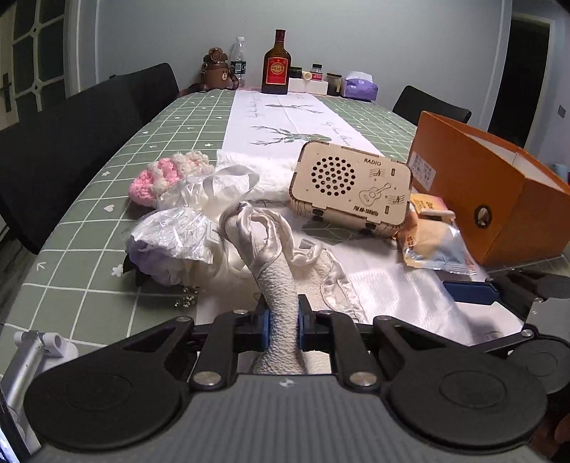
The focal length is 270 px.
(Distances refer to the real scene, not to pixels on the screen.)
Q1. What distance separates the spot at pixel (398, 176) from the spot at pixel (210, 361)?
A1. About 23.3 cm.

Q2. What's the range from the camera to the spot at pixel (210, 361)?
A2. About 6.7 cm.

Q3. The spot at pixel (336, 216) and the cream fleece cloth at (278, 285): which of them is farther from the lens?
A3. The spot at pixel (336, 216).

Q4. How much is the distance from the spot at pixel (140, 169) to the spot at pixel (423, 50)?
A4. About 133.0 cm.

Q5. The spot at pixel (398, 176) — depth?
A5. About 23.6 cm.

